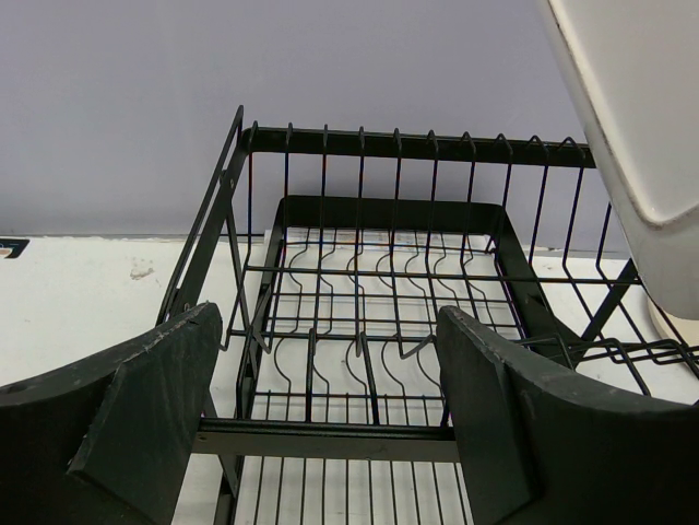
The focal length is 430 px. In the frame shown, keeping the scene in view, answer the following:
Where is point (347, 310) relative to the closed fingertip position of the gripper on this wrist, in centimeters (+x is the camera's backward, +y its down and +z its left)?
(-32.6, 3.1, -1.3)

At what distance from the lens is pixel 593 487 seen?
2.34 inches

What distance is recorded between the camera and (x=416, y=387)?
41.5cm

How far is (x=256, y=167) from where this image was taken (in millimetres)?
518

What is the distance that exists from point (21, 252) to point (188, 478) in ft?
1.204

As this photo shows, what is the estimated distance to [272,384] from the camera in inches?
16.09

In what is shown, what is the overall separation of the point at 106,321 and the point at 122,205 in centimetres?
16.4

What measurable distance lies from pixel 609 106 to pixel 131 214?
532mm

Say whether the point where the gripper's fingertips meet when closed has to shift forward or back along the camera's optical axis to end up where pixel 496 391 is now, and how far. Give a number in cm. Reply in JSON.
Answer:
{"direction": "back", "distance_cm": 5.8}

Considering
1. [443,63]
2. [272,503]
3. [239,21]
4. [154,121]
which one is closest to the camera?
[272,503]

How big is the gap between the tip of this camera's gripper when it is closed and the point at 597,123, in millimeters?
166

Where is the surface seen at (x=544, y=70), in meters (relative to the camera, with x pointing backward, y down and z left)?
(-0.440, -0.203, -0.210)

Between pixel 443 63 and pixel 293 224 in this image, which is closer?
pixel 443 63

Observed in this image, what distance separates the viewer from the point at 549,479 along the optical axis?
0.068 metres

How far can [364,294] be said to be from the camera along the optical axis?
48.6 centimetres

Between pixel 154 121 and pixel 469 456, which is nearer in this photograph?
pixel 469 456

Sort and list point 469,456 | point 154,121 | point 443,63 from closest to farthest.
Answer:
point 469,456 < point 443,63 < point 154,121

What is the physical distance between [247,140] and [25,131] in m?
0.350

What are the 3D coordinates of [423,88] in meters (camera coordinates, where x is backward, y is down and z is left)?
(-0.453, -0.189, -0.087)

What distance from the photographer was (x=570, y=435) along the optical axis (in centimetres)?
6.1

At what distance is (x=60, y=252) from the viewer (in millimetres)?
521

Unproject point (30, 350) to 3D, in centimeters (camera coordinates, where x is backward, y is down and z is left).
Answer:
(-42.4, 8.4, 31.1)

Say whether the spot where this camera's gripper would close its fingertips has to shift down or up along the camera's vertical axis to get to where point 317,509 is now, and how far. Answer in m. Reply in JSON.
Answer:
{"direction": "down", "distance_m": 0.175}

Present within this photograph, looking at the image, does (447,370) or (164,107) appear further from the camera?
(164,107)

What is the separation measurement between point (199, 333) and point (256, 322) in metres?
0.291

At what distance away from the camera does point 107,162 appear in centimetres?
49.9

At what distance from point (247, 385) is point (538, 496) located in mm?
333
